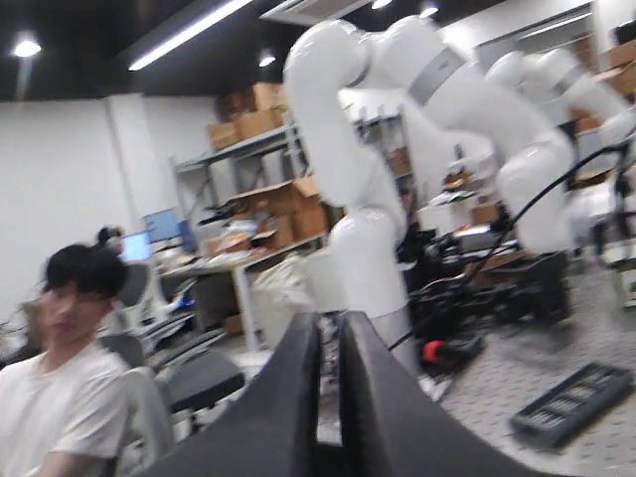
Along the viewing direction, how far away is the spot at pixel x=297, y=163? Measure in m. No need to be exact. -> ~4.6 metres
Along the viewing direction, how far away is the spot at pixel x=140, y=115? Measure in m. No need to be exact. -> ~4.5 metres
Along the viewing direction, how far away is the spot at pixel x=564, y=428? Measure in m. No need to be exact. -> ~0.6 metres
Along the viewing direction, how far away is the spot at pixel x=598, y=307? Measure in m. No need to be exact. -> ~1.0 metres
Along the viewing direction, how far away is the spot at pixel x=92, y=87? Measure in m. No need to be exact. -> ~4.2 metres
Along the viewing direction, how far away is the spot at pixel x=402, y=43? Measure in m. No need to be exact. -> ~0.7 metres
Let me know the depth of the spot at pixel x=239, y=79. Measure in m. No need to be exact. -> ~5.3 metres
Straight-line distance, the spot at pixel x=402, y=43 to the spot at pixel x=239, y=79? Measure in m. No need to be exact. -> ~4.8 metres
